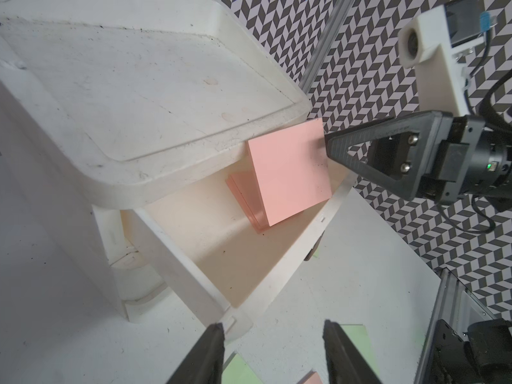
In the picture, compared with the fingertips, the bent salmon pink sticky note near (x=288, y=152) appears higher.
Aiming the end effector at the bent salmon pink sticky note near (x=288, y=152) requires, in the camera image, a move up.
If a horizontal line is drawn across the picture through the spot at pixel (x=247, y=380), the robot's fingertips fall above it.
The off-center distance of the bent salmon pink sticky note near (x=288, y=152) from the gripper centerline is 0.022 metres to the right.
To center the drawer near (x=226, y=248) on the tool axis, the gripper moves 0.040 metres to the left and 0.049 metres down.
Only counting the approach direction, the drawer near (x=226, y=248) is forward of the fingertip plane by 0.117 metres.
